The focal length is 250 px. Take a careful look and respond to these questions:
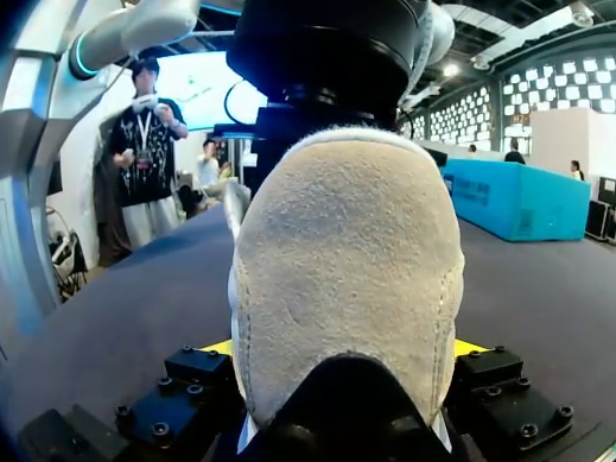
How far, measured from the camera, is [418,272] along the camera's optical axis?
0.058 meters

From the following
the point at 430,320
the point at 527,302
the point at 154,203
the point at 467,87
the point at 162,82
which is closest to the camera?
the point at 430,320

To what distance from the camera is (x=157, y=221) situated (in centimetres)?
136.0

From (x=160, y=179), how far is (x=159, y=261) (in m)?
1.290

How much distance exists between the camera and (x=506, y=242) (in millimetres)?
327

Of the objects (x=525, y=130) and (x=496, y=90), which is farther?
(x=496, y=90)

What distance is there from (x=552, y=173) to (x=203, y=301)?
57.9 cm

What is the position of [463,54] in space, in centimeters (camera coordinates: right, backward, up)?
(376.1, -433.2, 475.0)

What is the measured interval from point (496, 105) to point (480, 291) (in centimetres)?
738.9

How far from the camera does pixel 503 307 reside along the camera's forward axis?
0.167 metres

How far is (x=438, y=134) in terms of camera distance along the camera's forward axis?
615.6 centimetres

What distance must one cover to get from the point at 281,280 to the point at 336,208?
0.023 m

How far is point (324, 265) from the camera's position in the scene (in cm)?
6.1

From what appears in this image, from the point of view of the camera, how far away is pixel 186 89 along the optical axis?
5.097ft

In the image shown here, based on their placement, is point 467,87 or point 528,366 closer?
point 528,366

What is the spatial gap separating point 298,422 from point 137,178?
1.560m

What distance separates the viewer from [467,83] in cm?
526.0

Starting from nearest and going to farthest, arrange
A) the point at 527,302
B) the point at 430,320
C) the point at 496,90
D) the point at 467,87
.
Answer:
the point at 430,320 < the point at 527,302 < the point at 496,90 < the point at 467,87

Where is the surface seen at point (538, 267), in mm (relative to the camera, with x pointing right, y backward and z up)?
(307, -227, -46)

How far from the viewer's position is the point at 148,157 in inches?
48.04

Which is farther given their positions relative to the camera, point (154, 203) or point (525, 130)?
point (525, 130)

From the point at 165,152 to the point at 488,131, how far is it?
7.063 meters

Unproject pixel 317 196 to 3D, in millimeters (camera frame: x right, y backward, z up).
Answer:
(2, -62, 9)
